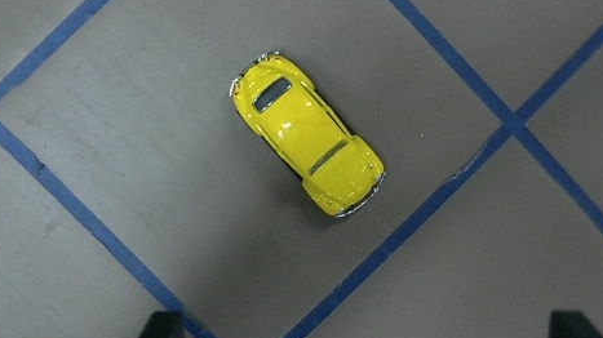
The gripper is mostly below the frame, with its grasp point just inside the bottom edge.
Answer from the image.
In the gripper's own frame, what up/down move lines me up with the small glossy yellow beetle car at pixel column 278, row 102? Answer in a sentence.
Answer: The up/down move of the end effector in its own frame that lines it up with the small glossy yellow beetle car at pixel column 278, row 102 is 1.6 in up.
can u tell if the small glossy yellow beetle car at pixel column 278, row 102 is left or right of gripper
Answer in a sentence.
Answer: The lateral correction needed for the small glossy yellow beetle car at pixel column 278, row 102 is to the left.
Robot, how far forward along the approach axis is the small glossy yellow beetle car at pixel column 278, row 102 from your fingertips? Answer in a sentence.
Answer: The small glossy yellow beetle car at pixel column 278, row 102 lies ahead of the gripper tips, along the gripper axis, by 7.8 in.
